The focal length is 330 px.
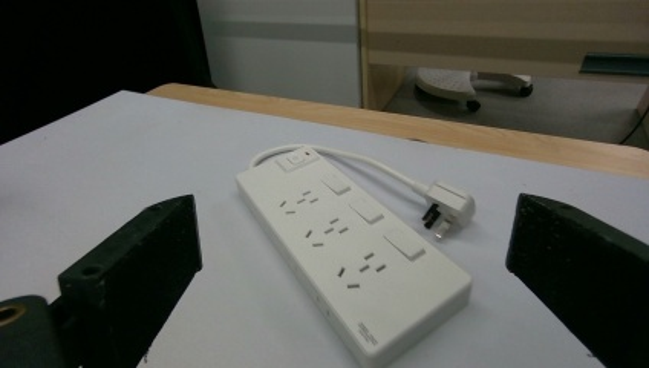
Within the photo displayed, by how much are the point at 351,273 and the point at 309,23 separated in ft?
4.865

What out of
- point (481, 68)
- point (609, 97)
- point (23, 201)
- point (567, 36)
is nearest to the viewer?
point (23, 201)

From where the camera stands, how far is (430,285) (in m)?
0.209

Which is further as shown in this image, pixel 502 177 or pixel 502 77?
pixel 502 77

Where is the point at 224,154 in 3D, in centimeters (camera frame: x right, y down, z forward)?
(-12.2, -3.6, 40.9)

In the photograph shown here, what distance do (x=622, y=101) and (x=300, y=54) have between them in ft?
5.362

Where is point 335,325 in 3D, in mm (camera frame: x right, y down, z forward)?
(8, 90, 211)

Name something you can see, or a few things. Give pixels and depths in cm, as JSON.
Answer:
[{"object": "strip", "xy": [348, 253], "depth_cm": 23.6}]

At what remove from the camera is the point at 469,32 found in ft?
4.118

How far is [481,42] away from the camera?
1253 millimetres

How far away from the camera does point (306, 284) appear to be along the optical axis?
0.769 ft

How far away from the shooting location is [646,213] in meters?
0.270

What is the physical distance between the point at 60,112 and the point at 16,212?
2.854ft

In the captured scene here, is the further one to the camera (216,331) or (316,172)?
(316,172)

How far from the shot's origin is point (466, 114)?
171.7cm

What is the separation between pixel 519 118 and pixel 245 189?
1713mm

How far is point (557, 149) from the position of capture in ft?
1.258

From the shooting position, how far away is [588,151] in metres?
0.375
